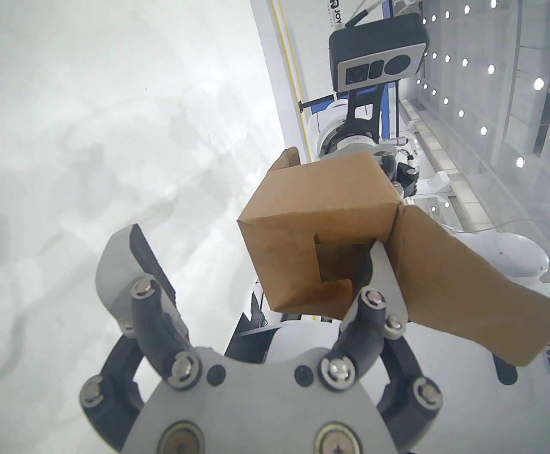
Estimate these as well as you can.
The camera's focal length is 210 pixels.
Tell me which of the point at (454, 195) and the carton at pixel (318, 241) sits nearer to the lens. Answer in JSON. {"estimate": "carton at pixel (318, 241)"}
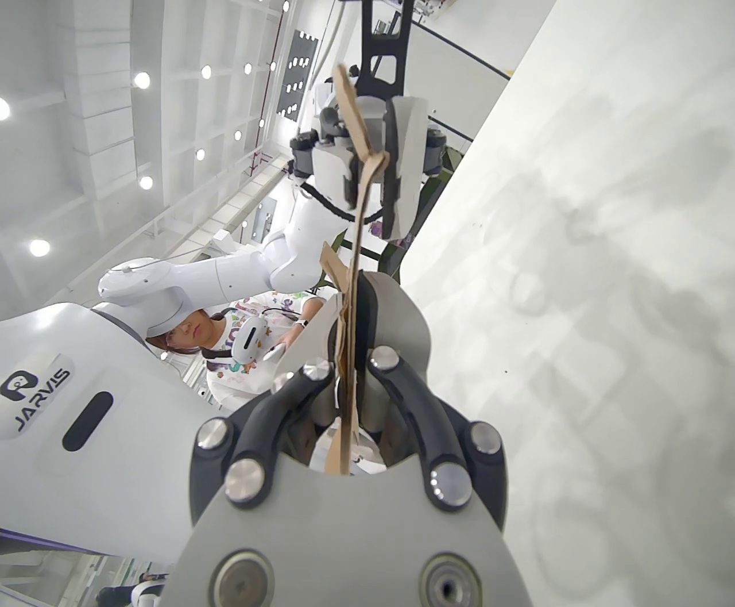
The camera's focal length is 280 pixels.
Tell me which of the point at (161, 306) and the point at (194, 101) sits nearer to the lens. Answer in JSON. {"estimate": "point at (161, 306)"}
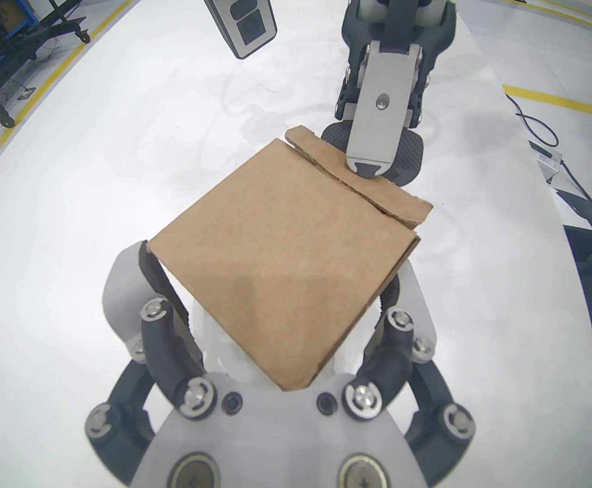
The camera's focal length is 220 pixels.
Tell me which of the carton at pixel (277, 223) and the point at (76, 48) sits nearer to the lens. Answer in JSON. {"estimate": "carton at pixel (277, 223)"}
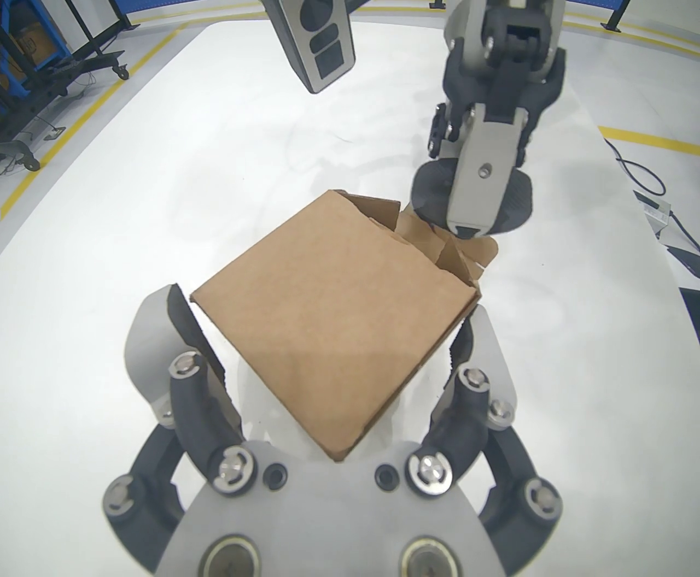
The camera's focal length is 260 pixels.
Tell me which of the point at (115, 340) and the carton at pixel (334, 311) sits nearer to the lens. Answer in JSON. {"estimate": "carton at pixel (334, 311)"}
